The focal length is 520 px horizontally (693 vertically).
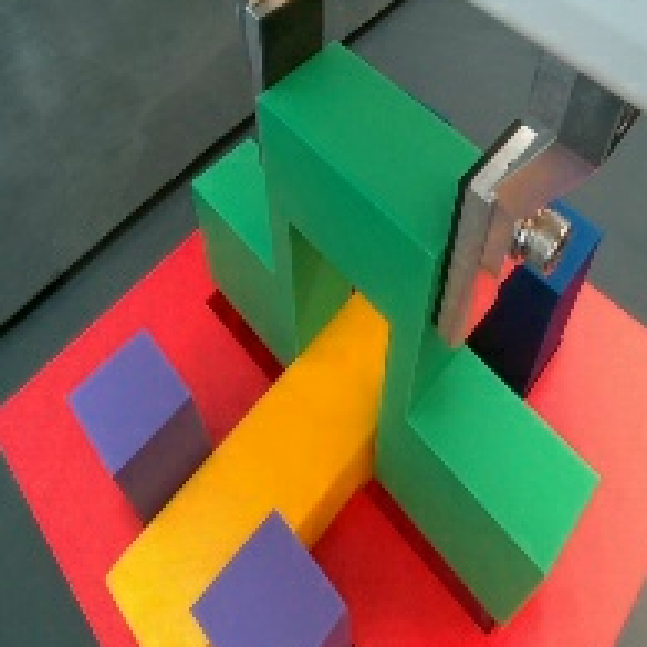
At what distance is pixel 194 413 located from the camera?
17.2 centimetres

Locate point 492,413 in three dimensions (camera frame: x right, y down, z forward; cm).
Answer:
(5.4, 2.2, 16.5)

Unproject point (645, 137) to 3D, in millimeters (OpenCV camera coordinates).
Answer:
(233, -101, 367)

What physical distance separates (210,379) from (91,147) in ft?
0.586

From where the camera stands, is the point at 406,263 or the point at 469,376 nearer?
the point at 406,263

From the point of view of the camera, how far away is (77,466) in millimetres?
217

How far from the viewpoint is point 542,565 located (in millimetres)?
143

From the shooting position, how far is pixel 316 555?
0.196m

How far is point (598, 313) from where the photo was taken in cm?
23.6

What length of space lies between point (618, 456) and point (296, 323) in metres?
0.135

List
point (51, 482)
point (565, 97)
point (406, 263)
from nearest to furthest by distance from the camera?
point (565, 97), point (406, 263), point (51, 482)

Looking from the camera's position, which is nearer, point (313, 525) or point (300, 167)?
point (300, 167)

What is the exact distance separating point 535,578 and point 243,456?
9.9 cm

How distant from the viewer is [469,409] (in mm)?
166

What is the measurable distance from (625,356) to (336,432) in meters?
0.135

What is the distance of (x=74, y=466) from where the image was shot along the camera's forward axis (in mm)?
217

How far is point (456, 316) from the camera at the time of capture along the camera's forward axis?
0.128 meters

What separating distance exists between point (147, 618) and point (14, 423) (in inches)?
4.31

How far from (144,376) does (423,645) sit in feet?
0.385

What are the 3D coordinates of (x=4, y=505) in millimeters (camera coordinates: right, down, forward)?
(-165, 71, 270)

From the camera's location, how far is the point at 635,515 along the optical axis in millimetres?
194

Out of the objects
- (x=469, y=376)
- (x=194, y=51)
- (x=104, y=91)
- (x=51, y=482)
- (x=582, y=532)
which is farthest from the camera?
(x=194, y=51)

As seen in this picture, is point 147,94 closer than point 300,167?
No
